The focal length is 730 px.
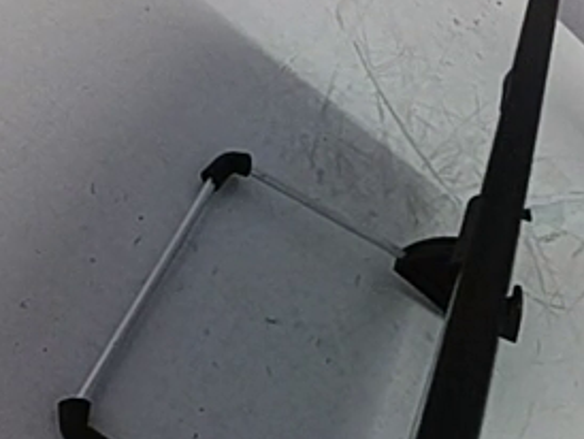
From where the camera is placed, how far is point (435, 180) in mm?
413

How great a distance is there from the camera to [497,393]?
347mm

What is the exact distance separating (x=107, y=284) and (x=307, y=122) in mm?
154

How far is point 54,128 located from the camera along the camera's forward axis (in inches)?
12.13

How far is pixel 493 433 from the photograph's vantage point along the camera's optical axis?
0.33 metres

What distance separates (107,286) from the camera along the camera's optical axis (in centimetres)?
28.0

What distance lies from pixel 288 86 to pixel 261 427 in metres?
0.19

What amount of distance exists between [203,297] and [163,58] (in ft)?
0.44

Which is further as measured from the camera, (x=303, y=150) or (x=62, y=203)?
(x=303, y=150)

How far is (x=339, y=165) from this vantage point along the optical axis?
38.1 cm

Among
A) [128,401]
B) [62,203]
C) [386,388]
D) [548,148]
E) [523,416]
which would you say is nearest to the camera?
[128,401]

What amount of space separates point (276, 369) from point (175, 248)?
6.6 centimetres

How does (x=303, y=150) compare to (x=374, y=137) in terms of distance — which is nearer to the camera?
(x=303, y=150)

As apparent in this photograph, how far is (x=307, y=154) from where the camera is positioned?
1.226 feet

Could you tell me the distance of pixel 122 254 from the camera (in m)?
0.29

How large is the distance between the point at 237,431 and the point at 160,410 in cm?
3.2

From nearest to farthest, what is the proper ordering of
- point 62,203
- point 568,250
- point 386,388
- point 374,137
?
point 62,203, point 386,388, point 374,137, point 568,250

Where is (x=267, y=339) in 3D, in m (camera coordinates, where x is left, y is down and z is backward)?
(0.011, 0.050, -0.302)

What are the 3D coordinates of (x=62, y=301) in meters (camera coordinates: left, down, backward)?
(0.088, 0.030, -0.268)

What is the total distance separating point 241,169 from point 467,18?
0.29 metres

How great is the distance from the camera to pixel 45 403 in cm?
24.4

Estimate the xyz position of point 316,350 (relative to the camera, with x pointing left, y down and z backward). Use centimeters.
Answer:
(-1.0, 5.6, -31.0)

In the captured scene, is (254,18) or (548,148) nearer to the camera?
(254,18)
